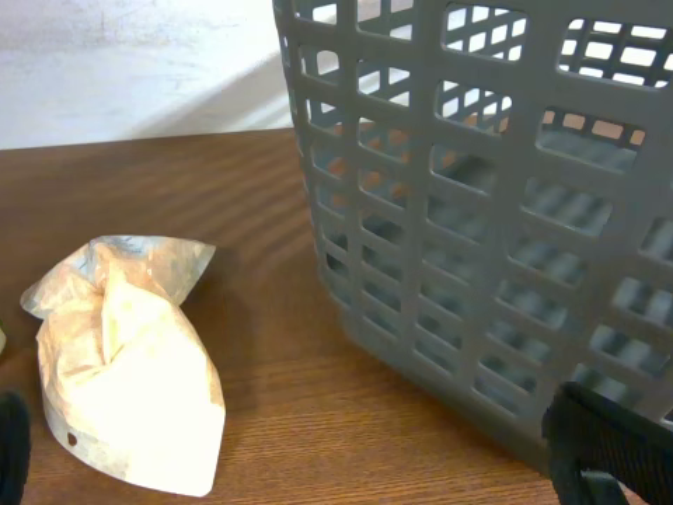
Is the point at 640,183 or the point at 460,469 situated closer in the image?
the point at 640,183

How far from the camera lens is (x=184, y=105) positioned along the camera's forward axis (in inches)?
22.46

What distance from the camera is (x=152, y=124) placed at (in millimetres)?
576

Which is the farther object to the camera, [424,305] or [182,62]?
[182,62]

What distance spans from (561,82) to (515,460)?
8.25 inches

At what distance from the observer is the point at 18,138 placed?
557 mm

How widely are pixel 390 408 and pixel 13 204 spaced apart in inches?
17.17

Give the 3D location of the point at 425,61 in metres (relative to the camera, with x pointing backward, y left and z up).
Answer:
(-0.141, -0.027, 0.059)

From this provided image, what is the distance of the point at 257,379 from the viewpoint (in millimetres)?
289

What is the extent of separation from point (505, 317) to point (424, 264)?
0.131 feet

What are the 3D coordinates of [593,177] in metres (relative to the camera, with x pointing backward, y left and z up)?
(-0.126, -0.070, 0.020)

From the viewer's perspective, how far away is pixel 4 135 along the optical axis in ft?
1.81

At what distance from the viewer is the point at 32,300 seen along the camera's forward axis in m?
0.30

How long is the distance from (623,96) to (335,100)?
9.9 cm

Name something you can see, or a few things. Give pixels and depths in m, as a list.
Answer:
- cream bag [129, 366]: 0.231 m

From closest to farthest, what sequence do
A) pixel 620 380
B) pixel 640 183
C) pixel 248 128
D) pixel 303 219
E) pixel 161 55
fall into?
pixel 640 183 < pixel 620 380 < pixel 303 219 < pixel 161 55 < pixel 248 128

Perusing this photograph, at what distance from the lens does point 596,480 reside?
0.09 m

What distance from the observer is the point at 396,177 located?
7.18 inches
